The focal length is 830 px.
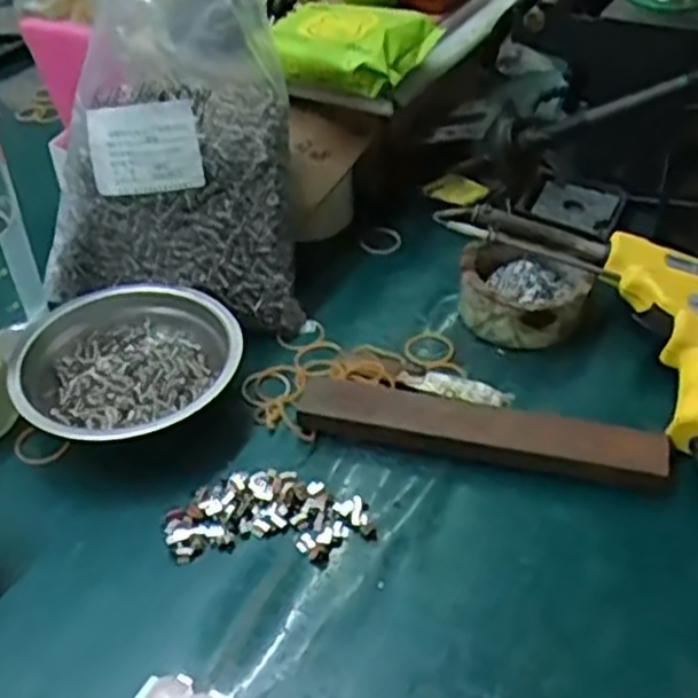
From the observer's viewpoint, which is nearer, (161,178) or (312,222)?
(161,178)

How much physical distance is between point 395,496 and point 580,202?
1.010 feet

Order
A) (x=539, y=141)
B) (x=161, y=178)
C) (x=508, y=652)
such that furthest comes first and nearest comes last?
(x=539, y=141)
(x=161, y=178)
(x=508, y=652)

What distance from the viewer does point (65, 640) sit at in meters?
0.375

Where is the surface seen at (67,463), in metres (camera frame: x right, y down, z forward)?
(-0.159, 0.065, 0.466)

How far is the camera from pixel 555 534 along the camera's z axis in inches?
16.23

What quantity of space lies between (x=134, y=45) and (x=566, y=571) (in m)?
0.403

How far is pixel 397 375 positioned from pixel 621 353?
0.438ft

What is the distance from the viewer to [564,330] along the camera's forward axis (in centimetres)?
51.6

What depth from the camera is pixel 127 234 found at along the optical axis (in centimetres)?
52.0

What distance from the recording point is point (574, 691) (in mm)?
352

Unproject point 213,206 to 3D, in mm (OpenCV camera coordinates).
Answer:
(-83, -88, 512)

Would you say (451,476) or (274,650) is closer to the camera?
(274,650)

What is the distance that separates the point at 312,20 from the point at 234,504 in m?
0.389

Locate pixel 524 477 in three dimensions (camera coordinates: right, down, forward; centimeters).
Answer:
(9.2, 6.8, 44.1)

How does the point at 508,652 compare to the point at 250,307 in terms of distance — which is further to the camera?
the point at 250,307

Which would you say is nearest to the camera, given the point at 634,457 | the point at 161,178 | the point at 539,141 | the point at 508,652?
the point at 508,652

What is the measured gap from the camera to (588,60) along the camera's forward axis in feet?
2.105

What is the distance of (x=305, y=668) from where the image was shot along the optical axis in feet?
1.200

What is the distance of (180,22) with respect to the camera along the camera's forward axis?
1.705 feet

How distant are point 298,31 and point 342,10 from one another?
0.151ft

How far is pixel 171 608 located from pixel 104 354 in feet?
0.587

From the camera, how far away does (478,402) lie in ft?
1.586
